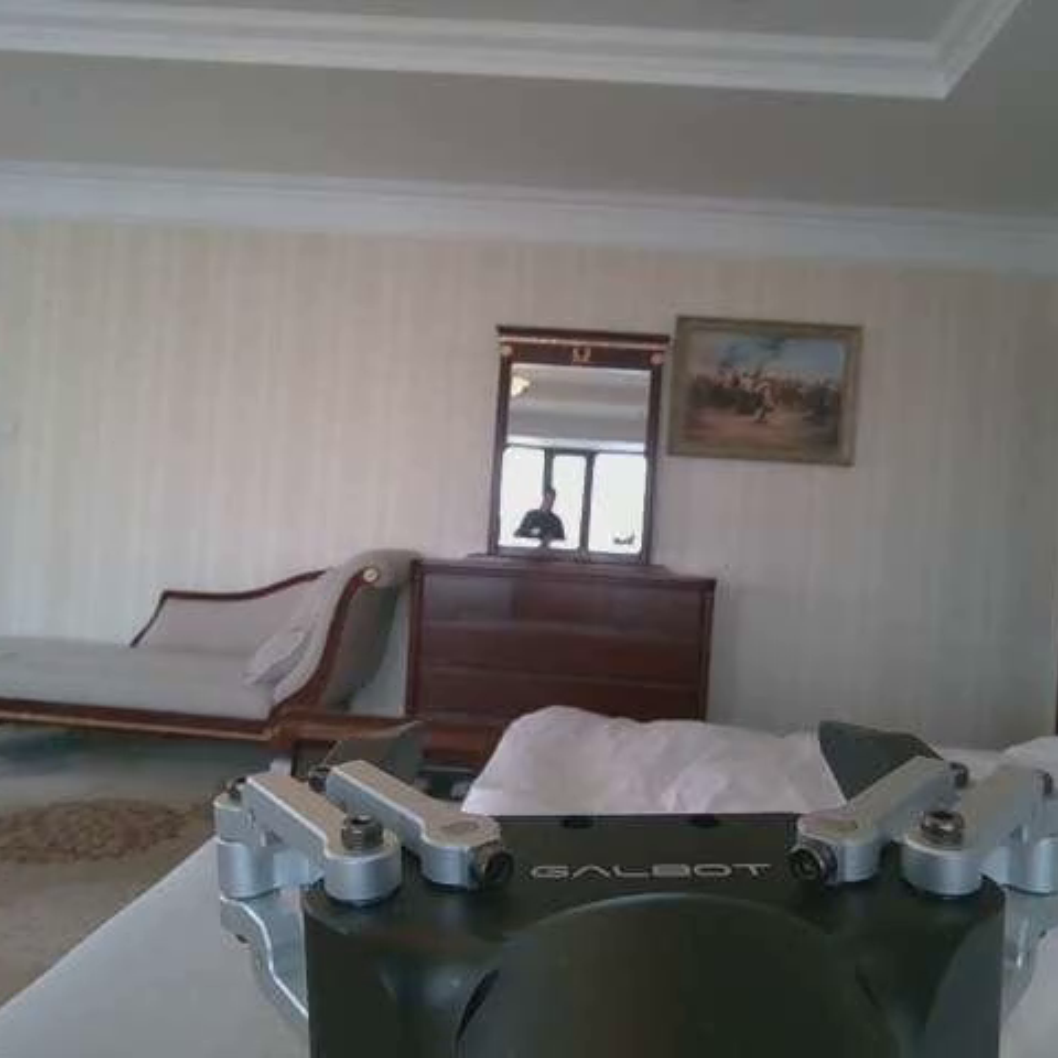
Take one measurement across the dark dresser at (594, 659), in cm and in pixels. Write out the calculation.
Physical size: about 111.4 cm
Edge pixels: (411, 659), (708, 659)
Apparent size = 708 - 411 = 297 px
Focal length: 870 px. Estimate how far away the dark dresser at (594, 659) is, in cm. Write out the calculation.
Distance from the camera = focal length * physical size / apparent size = 870 * 111.4 / 297 = 326.3 cm
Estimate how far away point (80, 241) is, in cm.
373.6
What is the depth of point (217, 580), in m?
3.726
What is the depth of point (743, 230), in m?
3.706
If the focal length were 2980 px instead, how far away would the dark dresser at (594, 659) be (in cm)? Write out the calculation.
Distance from the camera = focal length * physical size / apparent size = 2980 * 111.4 / 297 = 1117.8 cm
